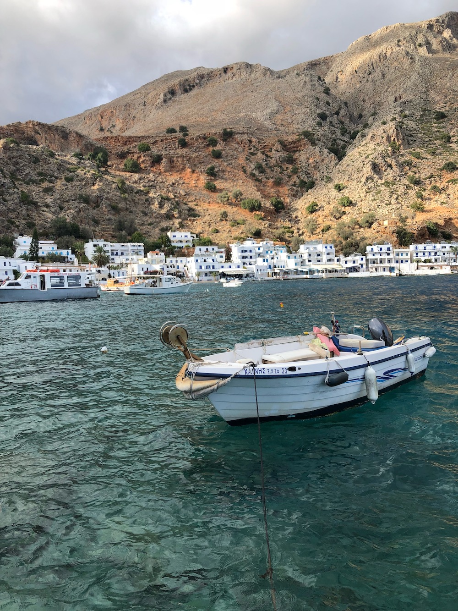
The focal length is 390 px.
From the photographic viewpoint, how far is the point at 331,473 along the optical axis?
24.3 feet

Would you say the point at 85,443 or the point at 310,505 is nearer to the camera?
the point at 310,505

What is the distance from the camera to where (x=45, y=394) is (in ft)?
40.8

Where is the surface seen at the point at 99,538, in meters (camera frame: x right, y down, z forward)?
(-1.90, 3.41, 5.74)

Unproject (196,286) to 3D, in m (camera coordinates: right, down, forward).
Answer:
(-6.66, -3.91, 79.75)

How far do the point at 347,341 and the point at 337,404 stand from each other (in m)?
2.59

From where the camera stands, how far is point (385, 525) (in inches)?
232

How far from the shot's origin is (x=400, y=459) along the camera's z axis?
7.84m

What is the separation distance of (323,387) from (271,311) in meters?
23.0

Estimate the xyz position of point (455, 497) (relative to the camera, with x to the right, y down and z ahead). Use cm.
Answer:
(378, 320, 654)

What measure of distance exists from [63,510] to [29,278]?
5141cm

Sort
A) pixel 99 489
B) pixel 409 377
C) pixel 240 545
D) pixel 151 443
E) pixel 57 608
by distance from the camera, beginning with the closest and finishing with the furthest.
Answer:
pixel 57 608
pixel 240 545
pixel 99 489
pixel 151 443
pixel 409 377

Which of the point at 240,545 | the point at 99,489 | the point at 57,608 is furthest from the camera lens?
the point at 99,489

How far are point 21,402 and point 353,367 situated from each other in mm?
9691

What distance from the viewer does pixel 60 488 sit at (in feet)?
23.2

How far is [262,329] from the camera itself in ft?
75.6

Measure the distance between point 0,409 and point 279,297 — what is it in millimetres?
37710

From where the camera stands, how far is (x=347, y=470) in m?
7.51

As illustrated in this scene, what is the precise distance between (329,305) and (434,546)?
101 ft

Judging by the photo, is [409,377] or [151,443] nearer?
[151,443]

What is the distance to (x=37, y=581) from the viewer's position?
196 inches

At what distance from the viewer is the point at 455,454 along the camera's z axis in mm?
7984
